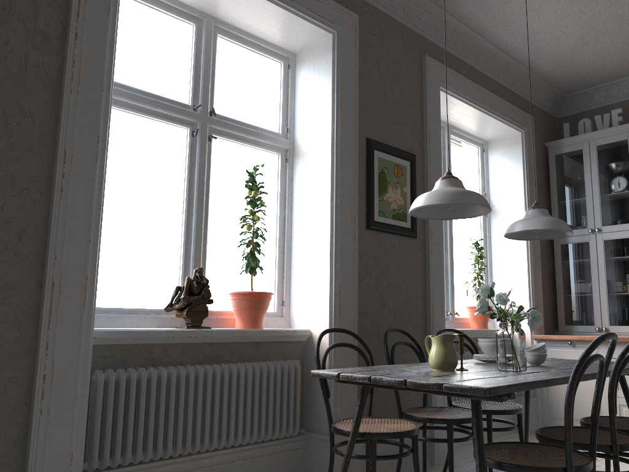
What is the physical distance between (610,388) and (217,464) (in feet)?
6.26

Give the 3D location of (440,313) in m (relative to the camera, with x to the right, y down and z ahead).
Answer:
(0.74, 0.56, 3.93)

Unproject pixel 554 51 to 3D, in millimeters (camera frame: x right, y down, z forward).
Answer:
(1897, -1608, 4756)

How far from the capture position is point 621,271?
191 inches

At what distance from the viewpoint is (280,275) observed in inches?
137

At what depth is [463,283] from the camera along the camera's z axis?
37.4 feet

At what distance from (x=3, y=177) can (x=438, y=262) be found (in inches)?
111

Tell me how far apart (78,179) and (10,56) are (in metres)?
0.53

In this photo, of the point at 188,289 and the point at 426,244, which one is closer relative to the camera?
the point at 188,289

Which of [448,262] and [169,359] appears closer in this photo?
[169,359]

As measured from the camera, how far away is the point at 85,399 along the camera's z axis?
2.18 metres

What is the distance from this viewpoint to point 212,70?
3.28 metres

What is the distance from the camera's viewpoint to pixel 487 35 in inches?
177

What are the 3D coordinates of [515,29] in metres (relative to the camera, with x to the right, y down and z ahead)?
(1.44, -1.67, 4.41)

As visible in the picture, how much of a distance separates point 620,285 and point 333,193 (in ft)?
9.98

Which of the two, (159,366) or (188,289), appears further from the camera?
(188,289)

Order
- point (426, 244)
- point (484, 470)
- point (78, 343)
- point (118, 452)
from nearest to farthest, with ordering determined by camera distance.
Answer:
point (484, 470) < point (78, 343) < point (118, 452) < point (426, 244)

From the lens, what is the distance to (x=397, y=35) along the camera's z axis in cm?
398

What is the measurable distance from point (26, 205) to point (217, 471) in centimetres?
160

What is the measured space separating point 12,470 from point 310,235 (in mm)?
1940

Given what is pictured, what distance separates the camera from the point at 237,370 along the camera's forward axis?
2.88m

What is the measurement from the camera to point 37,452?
2.04 meters

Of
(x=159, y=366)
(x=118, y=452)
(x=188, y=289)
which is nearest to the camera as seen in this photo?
(x=118, y=452)
